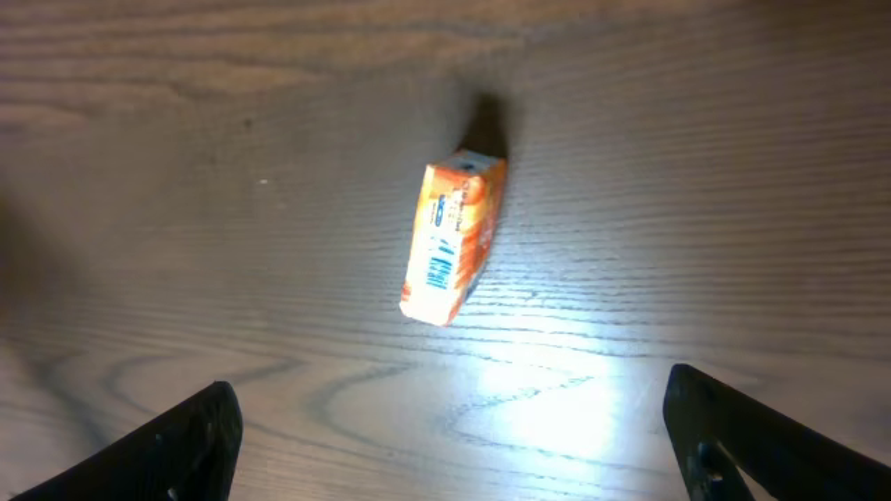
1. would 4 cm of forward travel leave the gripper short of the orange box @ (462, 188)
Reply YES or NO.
YES
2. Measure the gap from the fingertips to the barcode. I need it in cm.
10.8 cm
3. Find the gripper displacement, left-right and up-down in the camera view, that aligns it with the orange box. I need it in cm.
Right: 0.8 cm / up: 1.6 cm
